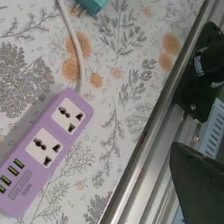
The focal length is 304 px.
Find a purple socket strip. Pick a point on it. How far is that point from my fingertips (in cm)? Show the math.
Where the fingertips would meet: at (75, 147), depth ≈ 14.9 cm
Purple socket strip: at (25, 171), depth ≈ 32.1 cm
Forward = object depth - fingertip depth = 32.1 - 14.9 = 17.2 cm
Right of the fingertips ≈ -5.1 cm
Down from the fingertips ≈ 4.7 cm
Distance = √(forward² + right² + down²) = √(17.2² + (-5.1)² + 4.7²) = 18.5 cm
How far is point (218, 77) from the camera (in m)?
0.49
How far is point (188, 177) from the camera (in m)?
0.12
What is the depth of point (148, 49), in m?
0.49
